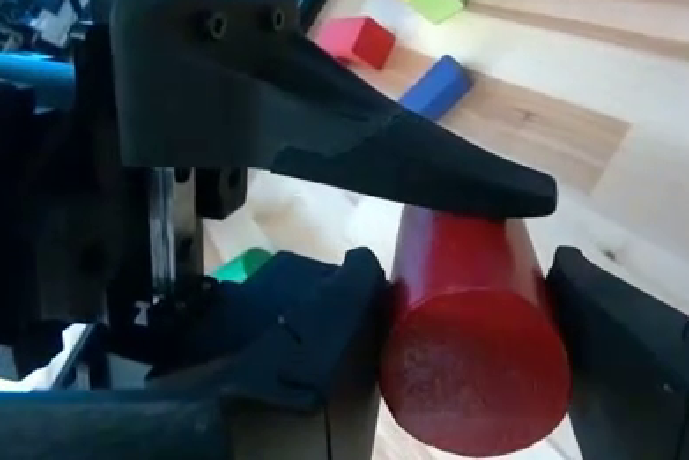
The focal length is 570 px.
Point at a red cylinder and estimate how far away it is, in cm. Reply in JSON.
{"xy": [476, 378], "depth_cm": 8.5}
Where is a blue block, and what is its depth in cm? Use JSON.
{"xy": [432, 96], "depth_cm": 34.2}
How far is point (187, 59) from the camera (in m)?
0.094
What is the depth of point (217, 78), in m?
0.097
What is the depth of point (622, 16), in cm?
28.3
